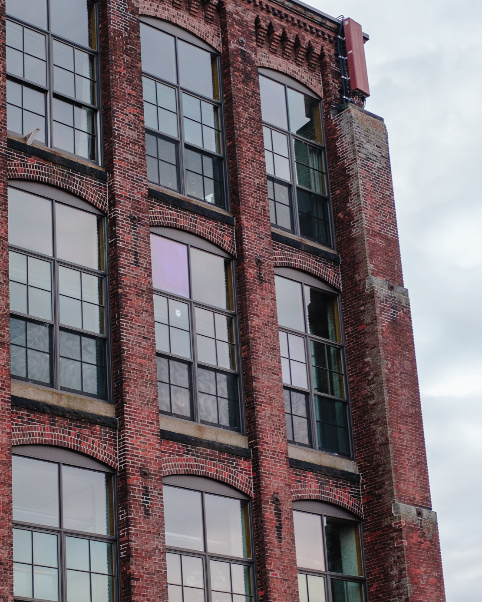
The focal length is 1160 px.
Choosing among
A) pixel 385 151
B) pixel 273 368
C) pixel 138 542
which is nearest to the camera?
pixel 138 542

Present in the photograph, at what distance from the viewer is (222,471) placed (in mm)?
20781

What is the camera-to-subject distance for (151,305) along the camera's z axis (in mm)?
20777

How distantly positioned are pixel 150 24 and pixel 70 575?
11.5 m

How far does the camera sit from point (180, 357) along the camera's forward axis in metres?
21.2

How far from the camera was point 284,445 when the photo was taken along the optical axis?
21850mm

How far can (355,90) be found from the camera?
26.8 m

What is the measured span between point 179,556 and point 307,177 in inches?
377

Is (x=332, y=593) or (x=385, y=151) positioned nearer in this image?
(x=332, y=593)

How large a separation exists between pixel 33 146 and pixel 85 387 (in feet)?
14.3

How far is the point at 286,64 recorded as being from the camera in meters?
26.1

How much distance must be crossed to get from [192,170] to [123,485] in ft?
23.2

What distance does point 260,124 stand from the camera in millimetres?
24576

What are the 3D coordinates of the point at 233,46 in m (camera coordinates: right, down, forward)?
(-0.15, -5.45, 24.73)

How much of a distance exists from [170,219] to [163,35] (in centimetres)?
438

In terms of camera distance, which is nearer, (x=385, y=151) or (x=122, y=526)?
(x=122, y=526)

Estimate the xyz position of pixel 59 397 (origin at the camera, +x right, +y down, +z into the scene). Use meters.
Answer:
(-2.98, 1.58, 18.96)

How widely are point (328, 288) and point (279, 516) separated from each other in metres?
5.58

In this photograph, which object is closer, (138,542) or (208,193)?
(138,542)

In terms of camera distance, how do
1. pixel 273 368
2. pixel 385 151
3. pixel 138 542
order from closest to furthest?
pixel 138 542
pixel 273 368
pixel 385 151

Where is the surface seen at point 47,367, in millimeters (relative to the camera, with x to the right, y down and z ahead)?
(-3208, 1105, 19198)

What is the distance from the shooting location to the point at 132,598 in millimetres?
18391

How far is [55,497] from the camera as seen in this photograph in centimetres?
1839
